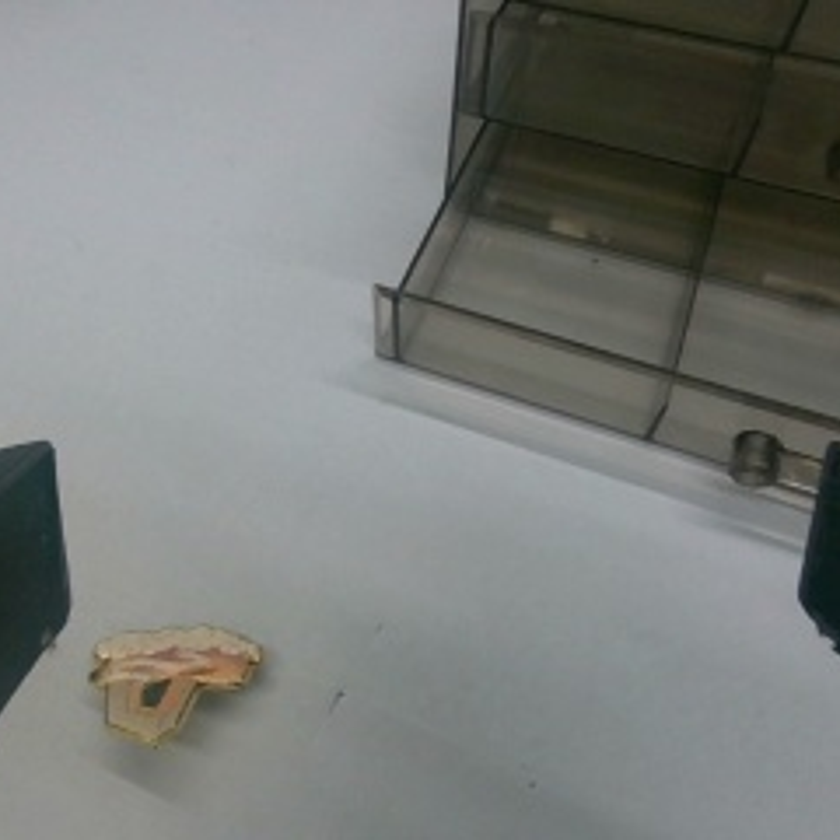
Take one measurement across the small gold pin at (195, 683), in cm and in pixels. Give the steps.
Actual span ≈ 3.0 cm
Opposite edges: (107, 690), (247, 680)
Span in pixels = √((247 - 107)² + (690 - 680)²) = 140 px
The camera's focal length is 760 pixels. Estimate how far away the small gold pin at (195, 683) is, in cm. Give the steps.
Depth = focal length × actual span / span in pixels = 760 × 3.0 / 140 = 16.3 cm
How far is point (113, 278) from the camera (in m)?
0.245
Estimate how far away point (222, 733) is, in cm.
16.5
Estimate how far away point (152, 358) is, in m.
0.225
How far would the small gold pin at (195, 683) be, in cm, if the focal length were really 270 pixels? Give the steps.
Depth = focal length × actual span / span in pixels = 270 × 3.0 / 140 = 5.8 cm
